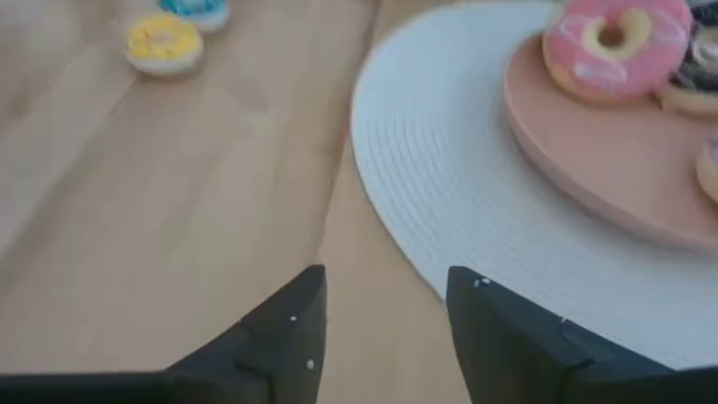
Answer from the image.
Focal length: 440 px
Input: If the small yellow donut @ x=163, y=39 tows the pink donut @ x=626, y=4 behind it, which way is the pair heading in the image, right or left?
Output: left
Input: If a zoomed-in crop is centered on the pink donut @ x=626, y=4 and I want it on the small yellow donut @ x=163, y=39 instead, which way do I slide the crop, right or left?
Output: left
